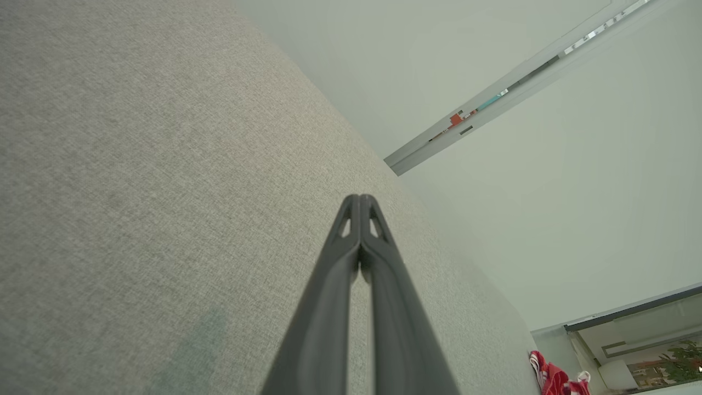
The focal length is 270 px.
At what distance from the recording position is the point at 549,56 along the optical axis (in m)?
0.596

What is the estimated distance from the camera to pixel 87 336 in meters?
0.108

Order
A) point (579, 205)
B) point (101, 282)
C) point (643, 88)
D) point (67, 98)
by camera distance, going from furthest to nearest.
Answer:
point (579, 205) > point (643, 88) > point (67, 98) > point (101, 282)

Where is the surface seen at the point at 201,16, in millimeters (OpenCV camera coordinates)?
(-163, -183, 281)

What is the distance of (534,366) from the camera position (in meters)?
0.499

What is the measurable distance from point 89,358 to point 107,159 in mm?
99

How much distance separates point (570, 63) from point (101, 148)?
0.823 meters

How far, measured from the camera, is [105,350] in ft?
0.362

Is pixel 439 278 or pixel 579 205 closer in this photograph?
pixel 439 278

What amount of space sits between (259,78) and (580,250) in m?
1.076

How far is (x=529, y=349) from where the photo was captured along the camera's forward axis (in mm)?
546

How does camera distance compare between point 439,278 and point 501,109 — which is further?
point 501,109

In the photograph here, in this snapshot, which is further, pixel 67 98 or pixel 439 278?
pixel 439 278

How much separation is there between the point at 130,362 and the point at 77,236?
6.4 centimetres

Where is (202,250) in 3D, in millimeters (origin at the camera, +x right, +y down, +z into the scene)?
(-90, 38, 158)

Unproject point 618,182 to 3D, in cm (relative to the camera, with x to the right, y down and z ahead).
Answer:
(73.9, -1.1, 72.0)

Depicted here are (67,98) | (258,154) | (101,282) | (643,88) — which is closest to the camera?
(101,282)

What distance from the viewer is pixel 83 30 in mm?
170

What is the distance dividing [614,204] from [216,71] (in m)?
1.038

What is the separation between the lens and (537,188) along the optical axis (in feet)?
2.521

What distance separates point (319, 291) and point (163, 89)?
0.689 feet

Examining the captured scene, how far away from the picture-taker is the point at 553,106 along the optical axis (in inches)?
25.50

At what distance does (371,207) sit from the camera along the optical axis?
9.3cm
